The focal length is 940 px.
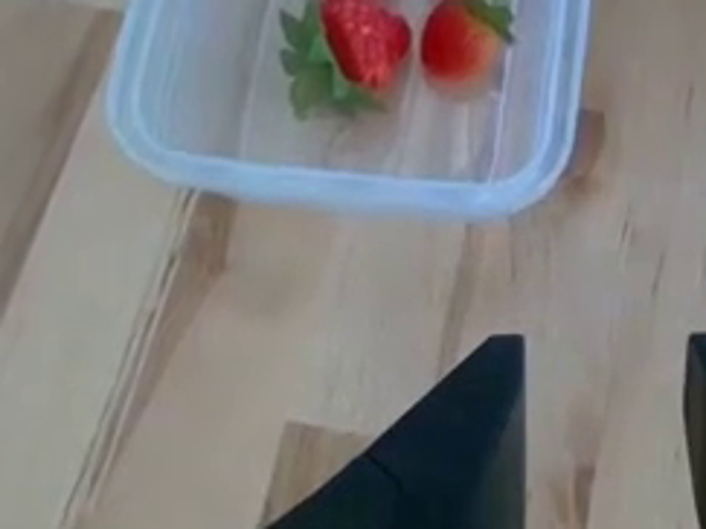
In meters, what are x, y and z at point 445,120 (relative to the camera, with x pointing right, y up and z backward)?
(0.030, 0.046, -0.298)

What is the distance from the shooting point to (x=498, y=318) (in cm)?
27.9

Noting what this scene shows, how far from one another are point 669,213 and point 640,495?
0.09 meters

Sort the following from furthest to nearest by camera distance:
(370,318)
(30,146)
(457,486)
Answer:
(30,146), (370,318), (457,486)

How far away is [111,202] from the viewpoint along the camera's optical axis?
30.3 cm

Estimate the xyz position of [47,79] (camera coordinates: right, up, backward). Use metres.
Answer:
(-0.095, 0.059, -0.317)

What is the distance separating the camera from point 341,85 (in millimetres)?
303

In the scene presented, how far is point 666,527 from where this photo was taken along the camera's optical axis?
0.845ft

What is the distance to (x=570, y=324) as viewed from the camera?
0.28 m

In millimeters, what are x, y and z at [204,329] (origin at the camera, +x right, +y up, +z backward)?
(-41, -19, -288)

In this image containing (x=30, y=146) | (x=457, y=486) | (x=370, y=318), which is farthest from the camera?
(x=30, y=146)

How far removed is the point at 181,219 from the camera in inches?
11.76

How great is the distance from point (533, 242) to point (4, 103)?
0.565 feet

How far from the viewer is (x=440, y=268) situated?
11.22 inches

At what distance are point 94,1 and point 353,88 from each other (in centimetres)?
9.2

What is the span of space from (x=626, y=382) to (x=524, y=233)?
0.05m

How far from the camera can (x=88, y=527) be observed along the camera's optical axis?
276 mm

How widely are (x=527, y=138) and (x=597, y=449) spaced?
3.87 inches

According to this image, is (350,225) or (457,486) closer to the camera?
(457,486)

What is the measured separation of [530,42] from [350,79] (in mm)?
60

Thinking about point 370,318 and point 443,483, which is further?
point 370,318

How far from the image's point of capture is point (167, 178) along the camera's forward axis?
0.28 metres

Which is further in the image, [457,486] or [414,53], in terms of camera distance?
[414,53]
